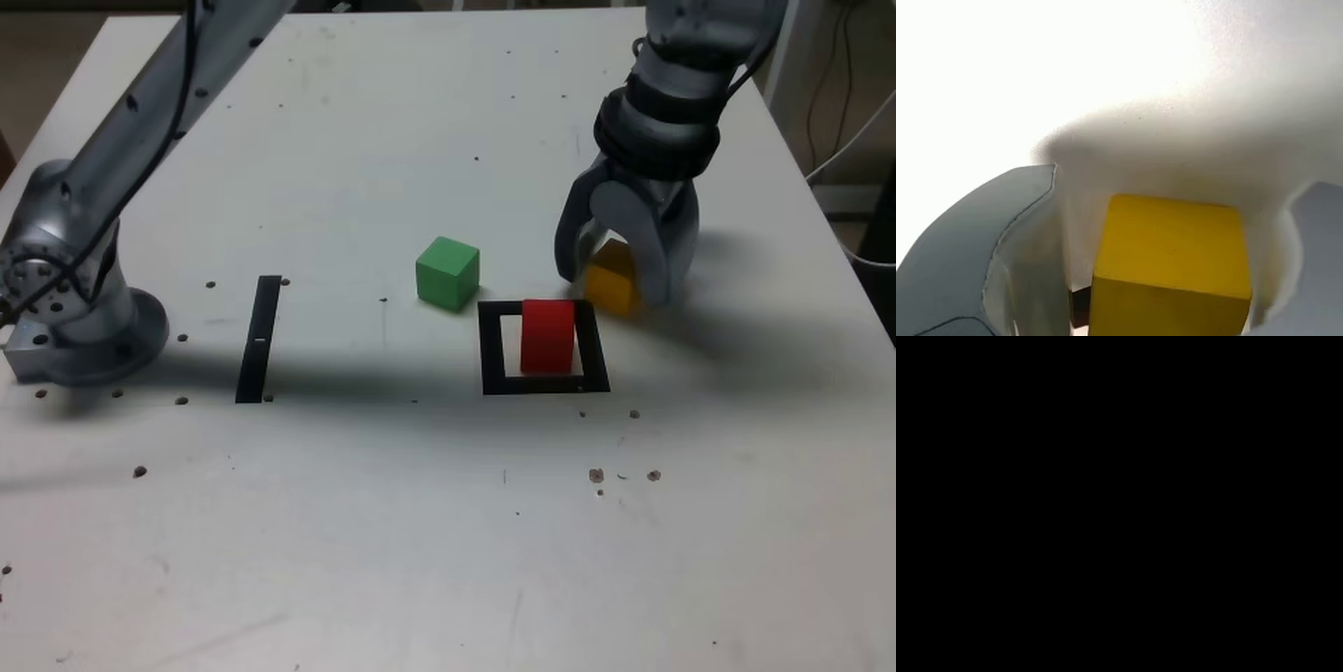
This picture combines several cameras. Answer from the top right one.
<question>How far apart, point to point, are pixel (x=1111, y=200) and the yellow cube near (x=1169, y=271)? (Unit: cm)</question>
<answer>3.5 cm.</answer>
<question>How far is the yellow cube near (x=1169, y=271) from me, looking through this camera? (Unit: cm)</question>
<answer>12.0 cm.</answer>
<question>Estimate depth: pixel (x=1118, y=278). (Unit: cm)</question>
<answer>11.6 cm.</answer>
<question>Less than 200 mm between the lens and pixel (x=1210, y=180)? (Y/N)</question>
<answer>Y.</answer>
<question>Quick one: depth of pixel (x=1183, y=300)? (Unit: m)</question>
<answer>0.116 m.</answer>
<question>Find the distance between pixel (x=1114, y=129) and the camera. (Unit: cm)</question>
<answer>14.0 cm.</answer>
